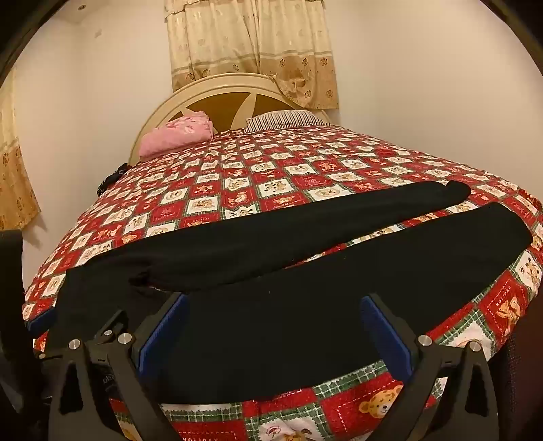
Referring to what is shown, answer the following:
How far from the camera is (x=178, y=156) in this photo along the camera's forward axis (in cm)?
112.6

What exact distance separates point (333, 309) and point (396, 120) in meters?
2.13

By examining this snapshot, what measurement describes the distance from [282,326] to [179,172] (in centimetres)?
79.9

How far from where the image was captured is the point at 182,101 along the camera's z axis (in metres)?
1.41

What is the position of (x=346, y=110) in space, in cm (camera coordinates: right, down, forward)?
(71.2, -120.3, 171.7)

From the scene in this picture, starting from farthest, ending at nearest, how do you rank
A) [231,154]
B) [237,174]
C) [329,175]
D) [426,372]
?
[231,154], [237,174], [329,175], [426,372]

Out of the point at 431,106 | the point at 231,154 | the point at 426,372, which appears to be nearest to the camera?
the point at 426,372

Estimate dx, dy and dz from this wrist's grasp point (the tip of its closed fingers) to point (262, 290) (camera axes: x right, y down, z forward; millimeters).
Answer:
(-14, 29, 103)

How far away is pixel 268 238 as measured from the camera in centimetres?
30.4

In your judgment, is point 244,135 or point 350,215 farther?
point 244,135

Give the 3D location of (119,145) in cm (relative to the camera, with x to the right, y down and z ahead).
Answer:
(-147.8, -84.1, 146.0)

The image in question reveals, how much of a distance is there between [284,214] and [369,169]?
360 mm

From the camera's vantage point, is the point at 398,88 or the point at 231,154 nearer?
the point at 231,154

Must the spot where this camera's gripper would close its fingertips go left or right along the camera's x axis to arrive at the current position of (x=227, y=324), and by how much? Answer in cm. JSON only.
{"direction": "left", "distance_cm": 5.1}

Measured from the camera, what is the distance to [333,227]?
11.12 inches

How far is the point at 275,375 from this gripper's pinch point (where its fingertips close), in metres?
0.10

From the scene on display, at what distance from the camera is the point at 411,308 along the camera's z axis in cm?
16.4

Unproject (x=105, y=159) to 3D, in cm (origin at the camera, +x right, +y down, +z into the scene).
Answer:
(-167.2, -72.9, 147.4)

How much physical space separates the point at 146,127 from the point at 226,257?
186.4 centimetres

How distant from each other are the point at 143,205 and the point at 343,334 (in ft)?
2.00

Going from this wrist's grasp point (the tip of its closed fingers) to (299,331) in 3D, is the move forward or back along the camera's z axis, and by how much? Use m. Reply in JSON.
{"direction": "forward", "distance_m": 0.055}

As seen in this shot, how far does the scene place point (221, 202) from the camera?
0.47m

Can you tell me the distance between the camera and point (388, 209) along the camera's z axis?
28.3 cm

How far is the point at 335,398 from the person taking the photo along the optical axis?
13.1 centimetres

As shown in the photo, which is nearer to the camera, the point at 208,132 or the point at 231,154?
the point at 231,154

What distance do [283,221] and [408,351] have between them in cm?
28.5

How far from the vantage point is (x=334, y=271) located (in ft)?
0.74
